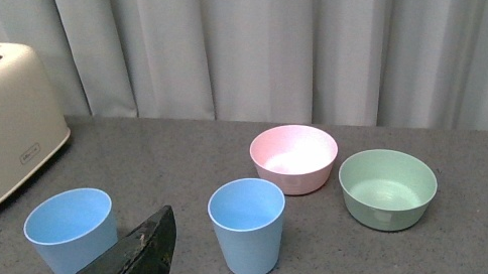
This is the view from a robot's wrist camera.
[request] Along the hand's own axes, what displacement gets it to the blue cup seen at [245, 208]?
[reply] 6.8 centimetres to the left, 23.1 centimetres down, 26.3 centimetres forward
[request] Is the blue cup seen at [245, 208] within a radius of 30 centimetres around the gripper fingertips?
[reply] nope
